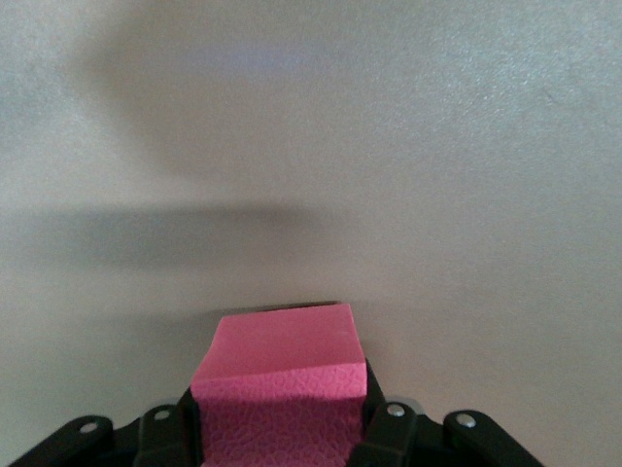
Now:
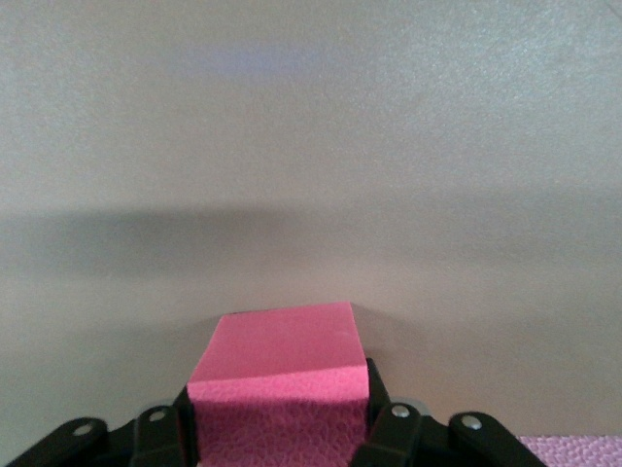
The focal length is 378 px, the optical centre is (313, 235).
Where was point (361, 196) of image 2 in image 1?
[327, 248]
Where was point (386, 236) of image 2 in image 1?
[350, 284]
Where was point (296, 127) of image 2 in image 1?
[271, 187]
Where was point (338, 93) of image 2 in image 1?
[308, 159]
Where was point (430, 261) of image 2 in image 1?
[389, 307]
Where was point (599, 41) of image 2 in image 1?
[538, 122]
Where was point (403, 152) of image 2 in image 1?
[366, 211]
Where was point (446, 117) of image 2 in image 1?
[404, 182]
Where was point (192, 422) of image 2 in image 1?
on the gripper
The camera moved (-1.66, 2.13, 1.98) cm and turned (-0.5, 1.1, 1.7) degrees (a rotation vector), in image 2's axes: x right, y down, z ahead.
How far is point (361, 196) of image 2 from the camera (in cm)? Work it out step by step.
In image 1: (327, 248)
Lens distortion: small
With the camera's turn undone = (327, 248) rotated by (0.5, -1.1, -1.7) degrees = (320, 244)
Parallax in y = 244 − 196 = 48 px
Pixels from centre = 244 − 235 = 9 px
Depth = (focal length × move down − pixels from centre × move ahead) ÷ parallax = (378 × 2.13 − 9 × 1.98) ÷ 48 = (805.14 − 17.82) ÷ 48 = 787.32 ÷ 48 = 16.4 cm
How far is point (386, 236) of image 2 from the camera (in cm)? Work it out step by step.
In image 1: (350, 284)
Lens distortion: small
With the camera's turn undone = (350, 284) rotated by (0.5, -1.1, -1.7) degrees = (344, 280)
Parallax in y = 280 − 236 = 44 px
Pixels from centre = 280 − 235 = 45 px
Depth = (focal length × move down − pixels from centre × move ahead) ÷ parallax = (378 × 2.13 − 45 × 1.98) ÷ 44 = (805.14 − 89.1) ÷ 44 = 716.04 ÷ 44 = 16.3 cm
